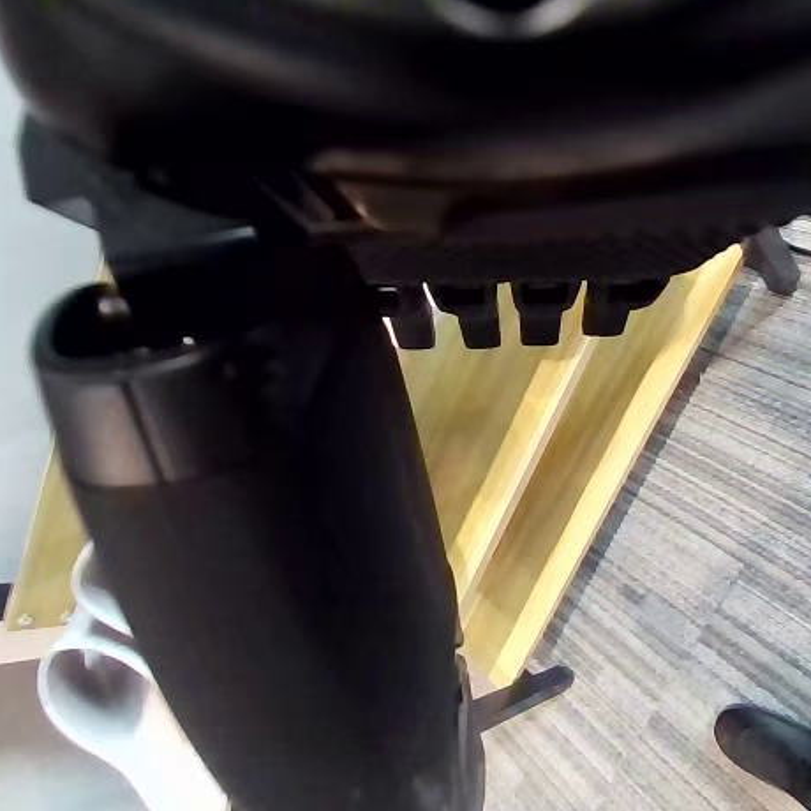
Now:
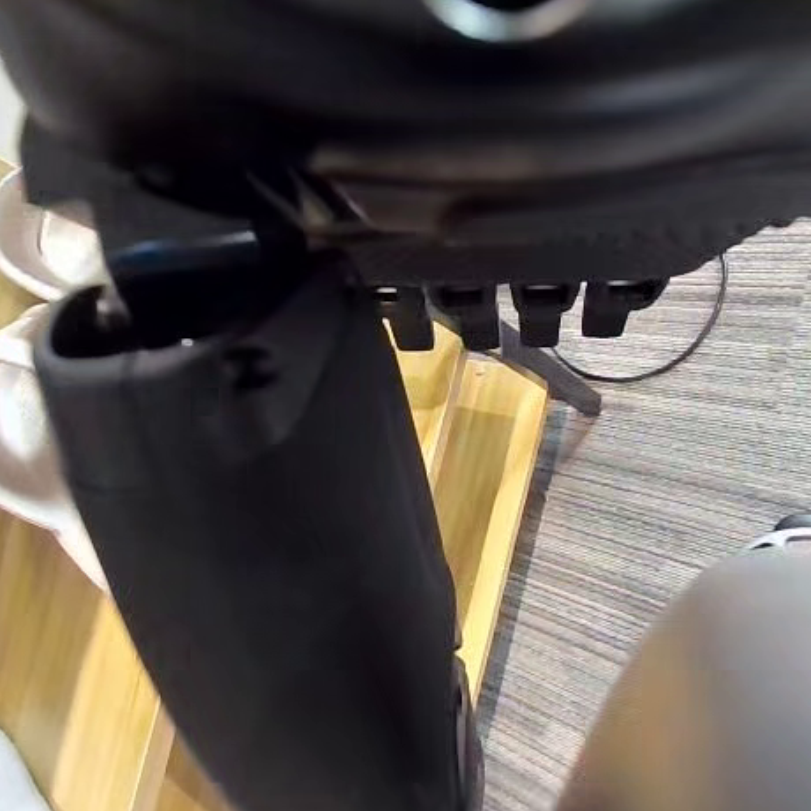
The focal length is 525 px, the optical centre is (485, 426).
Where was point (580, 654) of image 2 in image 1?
[696, 541]
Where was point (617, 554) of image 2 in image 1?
[768, 452]
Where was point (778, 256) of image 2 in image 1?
out of view
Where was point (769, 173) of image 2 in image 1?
on the gripper
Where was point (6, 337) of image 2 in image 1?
hidden
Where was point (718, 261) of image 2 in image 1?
out of view
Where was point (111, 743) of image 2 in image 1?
hidden
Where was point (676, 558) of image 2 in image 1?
out of view
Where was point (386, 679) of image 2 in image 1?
on the gripper
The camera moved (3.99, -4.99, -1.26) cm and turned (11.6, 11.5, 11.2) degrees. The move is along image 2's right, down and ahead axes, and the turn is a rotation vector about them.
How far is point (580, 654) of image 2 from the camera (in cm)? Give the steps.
Same point in image 1: (696, 541)
Lens distortion: small
With the camera's turn undone = (696, 541) rotated by (-11.6, -11.5, -11.2) degrees = (618, 613)
Shift in y = 613 − 654 = -41 px
Pixels from centre = 613 − 426 = 187 px
Depth = (focal length × move down − pixels from centre × move ahead) ÷ shift = (525 × (-4.99) − 187 × (-1.26)) ÷ (-41) = (-2619.75 − (-235.62)) ÷ (-41) = -2384.13 ÷ (-41) = 58.1 cm
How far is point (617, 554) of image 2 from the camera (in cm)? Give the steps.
Same point in image 1: (768, 452)
Lens distortion: small
With the camera's turn undone = (768, 452) rotated by (-11.6, -11.5, -11.2) degrees = (658, 511)
Shift in y = 511 − 554 = -43 px
Pixels from centre = 511 − 426 = 85 px
Depth = (focal length × move down − pixels from centre × move ahead) ÷ shift = (525 × (-4.99) − 85 × (-1.26)) ÷ (-43) = (-2619.75 − (-107.1)) ÷ (-43) = -2512.65 ÷ (-43) = 58.4 cm
